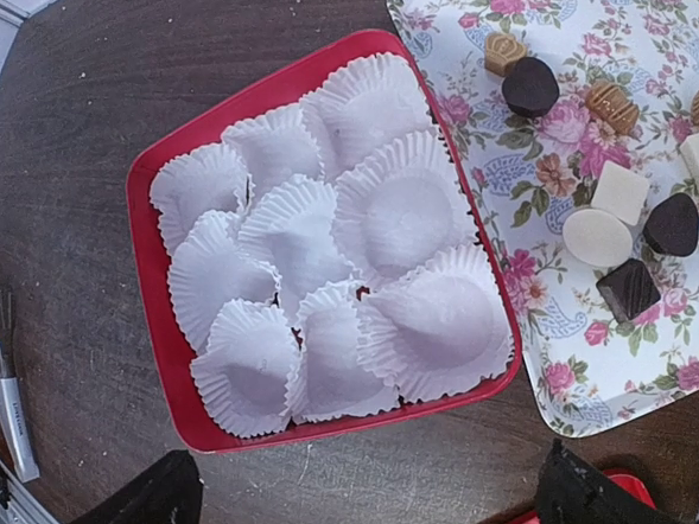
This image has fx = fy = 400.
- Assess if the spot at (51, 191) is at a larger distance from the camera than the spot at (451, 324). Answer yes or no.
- Yes
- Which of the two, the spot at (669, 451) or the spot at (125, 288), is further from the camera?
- The spot at (125, 288)
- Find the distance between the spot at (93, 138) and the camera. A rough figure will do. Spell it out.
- Three hundred thirty-one millimetres
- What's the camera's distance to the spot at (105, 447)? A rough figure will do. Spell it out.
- Two hundred ninety-five millimetres
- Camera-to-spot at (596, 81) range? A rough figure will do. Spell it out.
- One hundred eighty-nine millimetres
